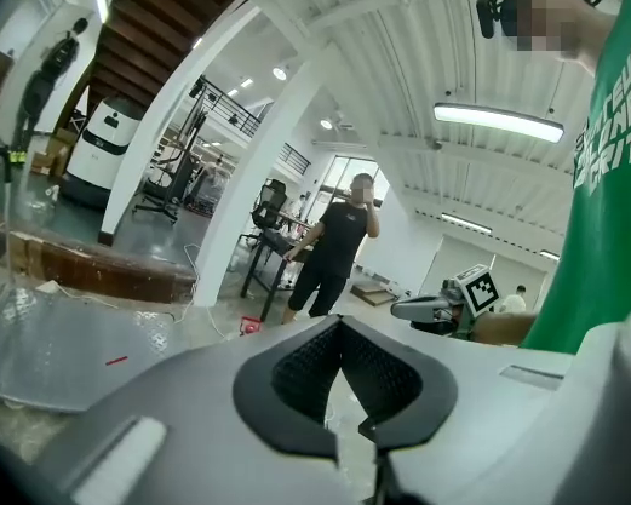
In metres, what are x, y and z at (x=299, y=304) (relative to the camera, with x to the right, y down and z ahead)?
(-0.144, 0.464, 1.635)

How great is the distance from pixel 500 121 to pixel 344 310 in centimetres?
321.7

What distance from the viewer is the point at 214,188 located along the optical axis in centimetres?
351.9

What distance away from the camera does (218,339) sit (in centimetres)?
133.7

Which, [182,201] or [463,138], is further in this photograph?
[182,201]

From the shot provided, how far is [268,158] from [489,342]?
1.71 meters

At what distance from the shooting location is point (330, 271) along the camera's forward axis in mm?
1500

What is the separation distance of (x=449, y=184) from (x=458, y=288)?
3597mm

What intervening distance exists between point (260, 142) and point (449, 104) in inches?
66.64

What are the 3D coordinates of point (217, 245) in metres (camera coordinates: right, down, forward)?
(-0.825, -0.045, 1.483)

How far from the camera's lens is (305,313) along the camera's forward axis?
244.4 cm

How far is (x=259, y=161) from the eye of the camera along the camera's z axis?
140.8cm

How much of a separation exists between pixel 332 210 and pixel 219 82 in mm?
7666

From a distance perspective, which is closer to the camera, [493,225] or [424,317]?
[424,317]

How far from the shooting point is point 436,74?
98.1cm

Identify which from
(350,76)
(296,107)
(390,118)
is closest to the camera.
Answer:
(296,107)

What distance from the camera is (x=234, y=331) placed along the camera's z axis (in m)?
1.52

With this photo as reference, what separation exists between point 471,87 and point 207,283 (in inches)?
118.47

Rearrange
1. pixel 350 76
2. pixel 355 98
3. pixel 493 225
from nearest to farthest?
1. pixel 350 76
2. pixel 355 98
3. pixel 493 225

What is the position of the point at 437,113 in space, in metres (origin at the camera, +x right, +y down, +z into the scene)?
(1.101, -1.267, 1.154)

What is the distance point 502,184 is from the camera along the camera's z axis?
1.84 meters

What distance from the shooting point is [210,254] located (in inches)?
57.96
